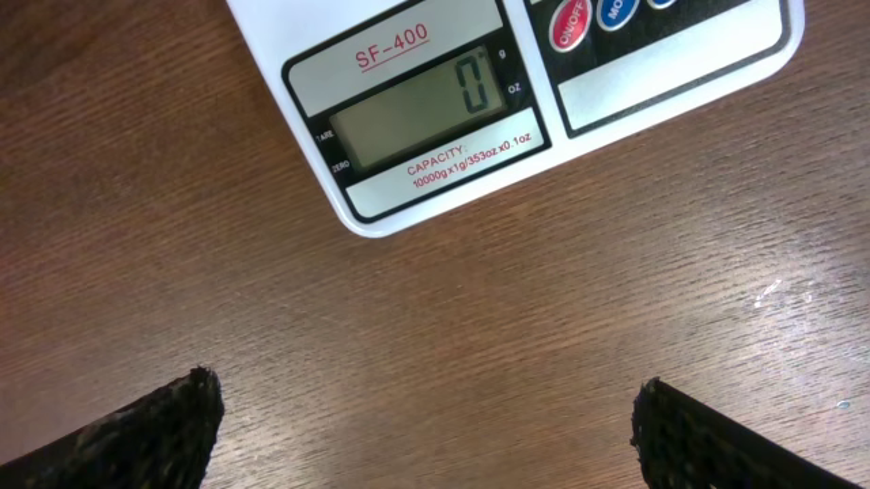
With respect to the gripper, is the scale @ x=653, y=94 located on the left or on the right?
right

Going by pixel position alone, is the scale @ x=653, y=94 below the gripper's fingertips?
no

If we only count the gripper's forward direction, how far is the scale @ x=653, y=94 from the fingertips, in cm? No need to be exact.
7 cm

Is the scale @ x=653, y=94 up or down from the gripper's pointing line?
up

